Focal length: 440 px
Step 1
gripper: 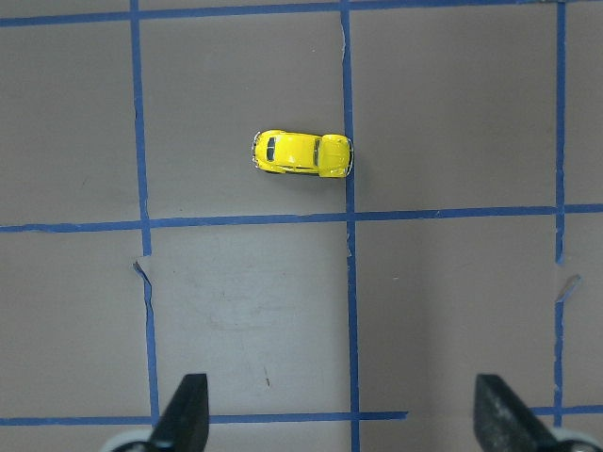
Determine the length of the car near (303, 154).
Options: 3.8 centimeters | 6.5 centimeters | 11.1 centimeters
11.1 centimeters
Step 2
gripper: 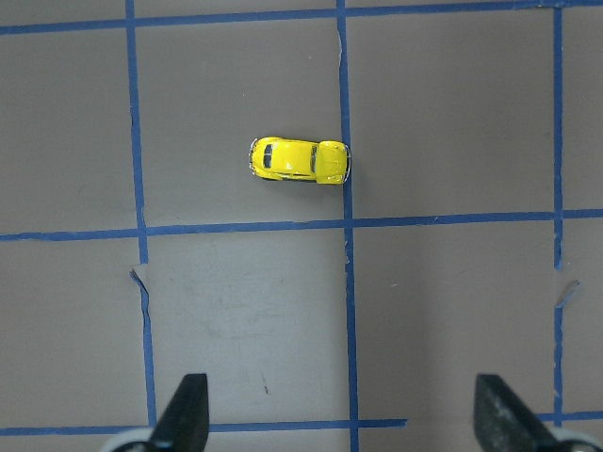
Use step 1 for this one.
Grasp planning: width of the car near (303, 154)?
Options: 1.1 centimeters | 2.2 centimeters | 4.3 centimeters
4.3 centimeters
